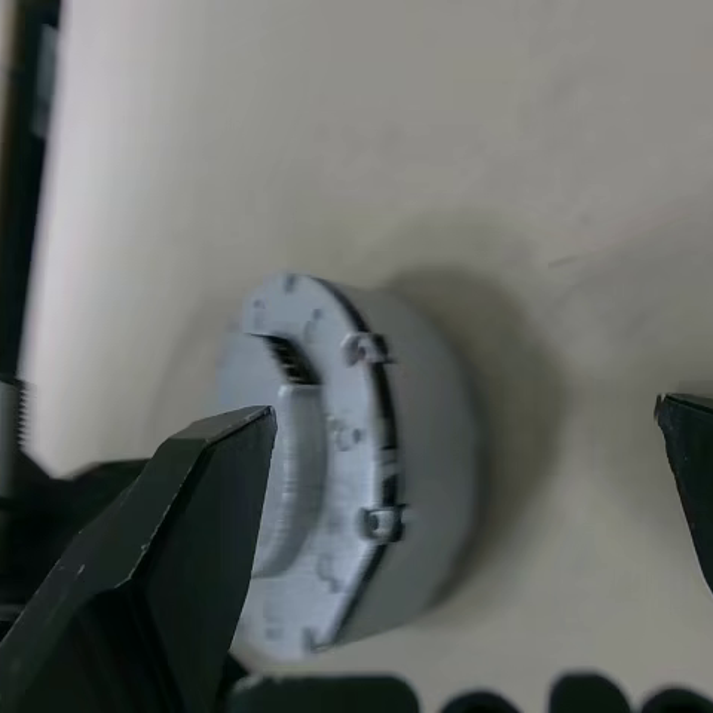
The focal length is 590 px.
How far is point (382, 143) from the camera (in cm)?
16.2
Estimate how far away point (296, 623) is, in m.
0.121
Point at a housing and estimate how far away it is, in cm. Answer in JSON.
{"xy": [363, 474], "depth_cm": 11.0}
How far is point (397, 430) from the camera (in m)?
0.113
